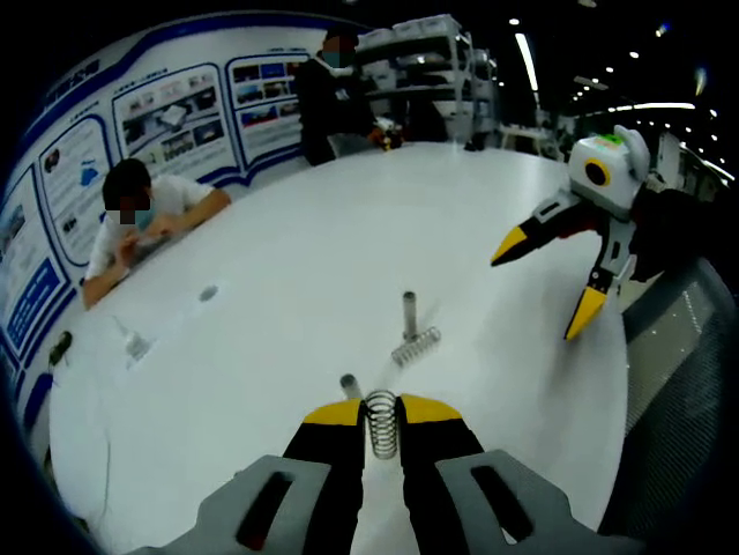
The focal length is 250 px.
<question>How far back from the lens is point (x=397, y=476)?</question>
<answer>around 142mm</answer>
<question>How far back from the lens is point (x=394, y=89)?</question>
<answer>around 1754mm</answer>
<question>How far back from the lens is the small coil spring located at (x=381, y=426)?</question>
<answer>around 110mm</answer>
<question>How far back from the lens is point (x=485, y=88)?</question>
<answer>around 2121mm</answer>
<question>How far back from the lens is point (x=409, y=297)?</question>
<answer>around 217mm</answer>
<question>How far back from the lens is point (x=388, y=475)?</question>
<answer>around 143mm</answer>
